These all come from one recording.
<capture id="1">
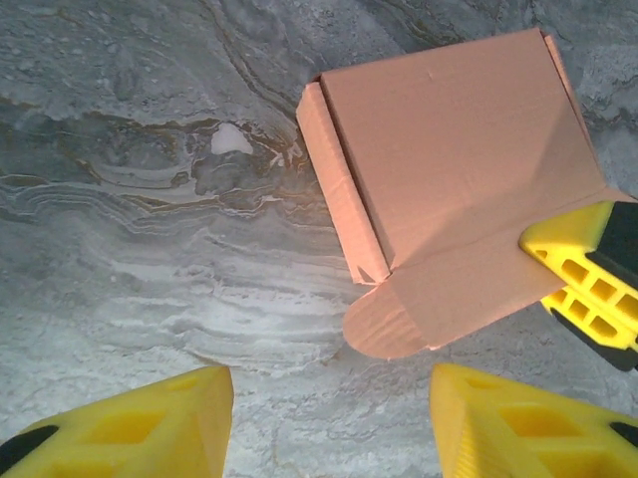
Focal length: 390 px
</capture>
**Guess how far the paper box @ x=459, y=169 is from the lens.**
19.7 centimetres

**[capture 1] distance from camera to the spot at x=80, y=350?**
16.8 centimetres

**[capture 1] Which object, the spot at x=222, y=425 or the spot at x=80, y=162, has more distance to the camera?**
the spot at x=80, y=162

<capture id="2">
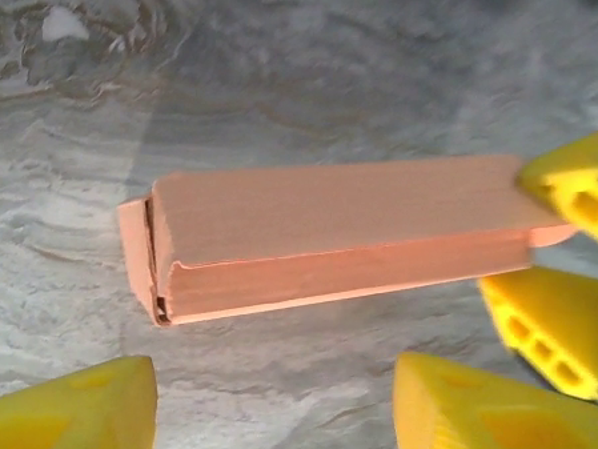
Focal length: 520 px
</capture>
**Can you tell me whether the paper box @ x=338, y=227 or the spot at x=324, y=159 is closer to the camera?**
the paper box @ x=338, y=227

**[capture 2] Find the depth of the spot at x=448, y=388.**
7.9 centimetres

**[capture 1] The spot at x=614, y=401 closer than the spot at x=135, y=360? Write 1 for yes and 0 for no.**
0

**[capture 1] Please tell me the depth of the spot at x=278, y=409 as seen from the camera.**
19.3 centimetres

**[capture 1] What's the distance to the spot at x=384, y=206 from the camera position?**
18.4 centimetres

